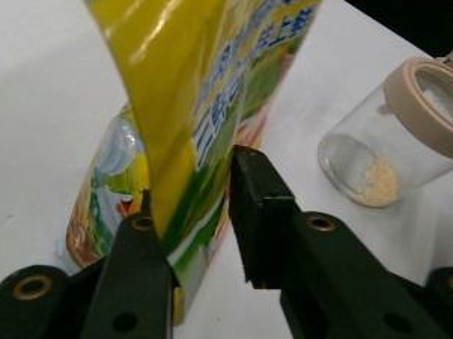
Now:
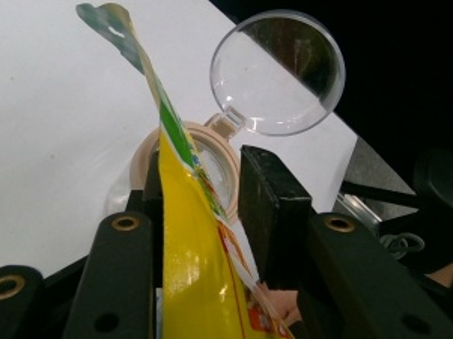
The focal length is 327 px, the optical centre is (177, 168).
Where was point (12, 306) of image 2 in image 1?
on the gripper
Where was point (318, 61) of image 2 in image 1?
out of view
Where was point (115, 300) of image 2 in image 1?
on the gripper
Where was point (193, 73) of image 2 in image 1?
[349, 54]
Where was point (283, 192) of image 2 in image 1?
on the gripper
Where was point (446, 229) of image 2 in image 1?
out of view
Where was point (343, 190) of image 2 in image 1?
hidden
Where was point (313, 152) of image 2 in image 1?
out of view
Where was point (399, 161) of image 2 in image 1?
out of view
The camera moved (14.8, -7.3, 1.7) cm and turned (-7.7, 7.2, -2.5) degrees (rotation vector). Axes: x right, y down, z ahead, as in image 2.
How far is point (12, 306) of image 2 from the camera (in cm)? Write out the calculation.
In image 1: it moves with the camera, so can't triangulate
Depth by eye ≈ 5.4 cm
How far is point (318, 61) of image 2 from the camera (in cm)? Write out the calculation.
In image 1: out of view, so can't triangulate
Depth by eye ≈ 18.5 cm
